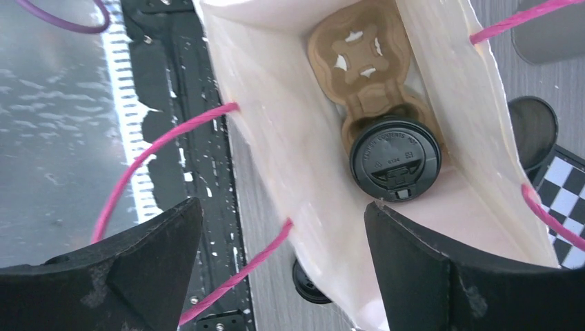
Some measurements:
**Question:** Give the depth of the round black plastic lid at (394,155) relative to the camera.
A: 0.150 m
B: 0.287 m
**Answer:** B

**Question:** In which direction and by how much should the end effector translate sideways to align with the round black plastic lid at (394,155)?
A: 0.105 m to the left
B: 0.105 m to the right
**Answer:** B

